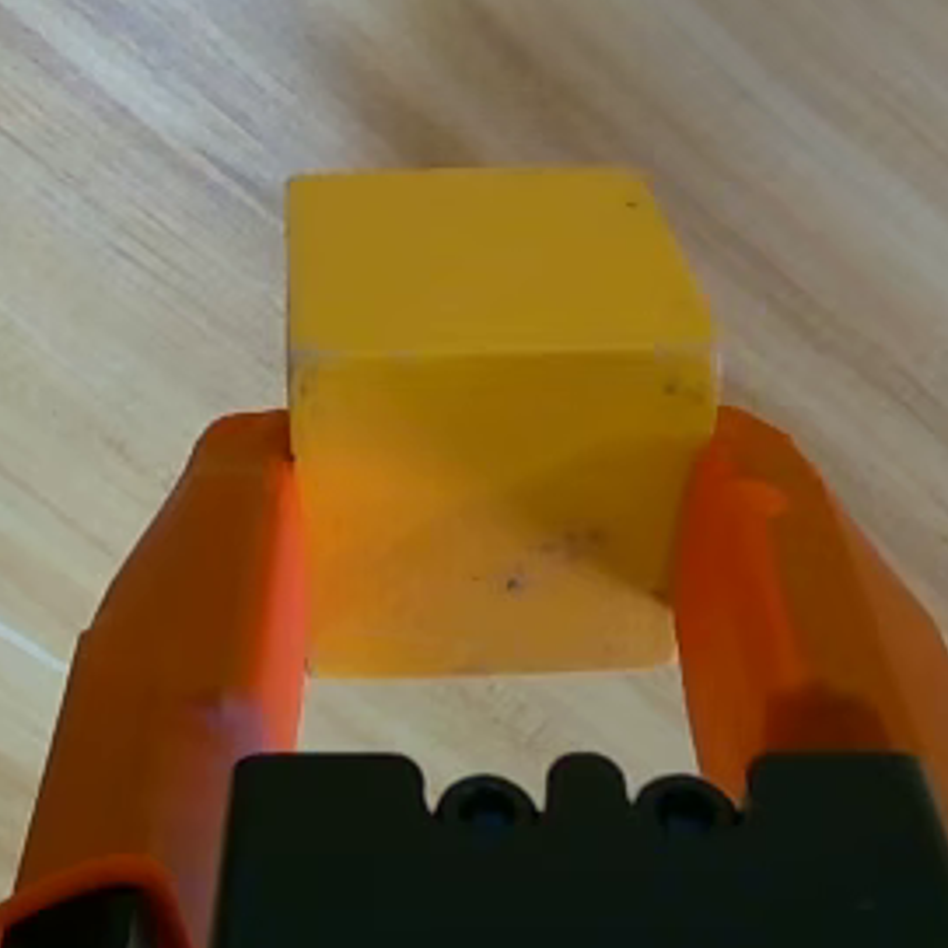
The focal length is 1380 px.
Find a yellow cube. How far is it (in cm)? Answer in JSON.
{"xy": [505, 334], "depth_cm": 12.9}
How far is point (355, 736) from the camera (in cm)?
26.1
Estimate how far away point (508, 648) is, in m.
0.145
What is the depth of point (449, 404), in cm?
12.9
